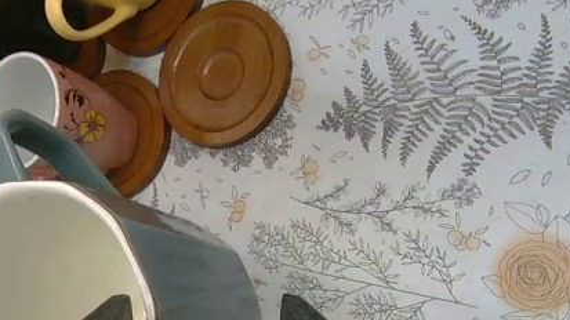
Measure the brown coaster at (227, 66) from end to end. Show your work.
Actual size ≈ 10.7 cm
Edges: (183, 136), (265, 13)
Size in the image = √((265 - 183)² + (136 - 13)²) = 148 px
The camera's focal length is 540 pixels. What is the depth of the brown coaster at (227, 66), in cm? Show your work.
Distance from the camera = focal length · actual size / size in the image = 540 · 10.7 / 148 = 39.0 cm
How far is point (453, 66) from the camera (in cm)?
33.3
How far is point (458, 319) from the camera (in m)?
0.327
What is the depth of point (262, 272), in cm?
39.3
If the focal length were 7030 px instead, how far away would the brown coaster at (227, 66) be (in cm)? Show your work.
Distance from the camera = focal length · actual size / size in the image = 7030 · 10.7 / 148 = 508.2 cm
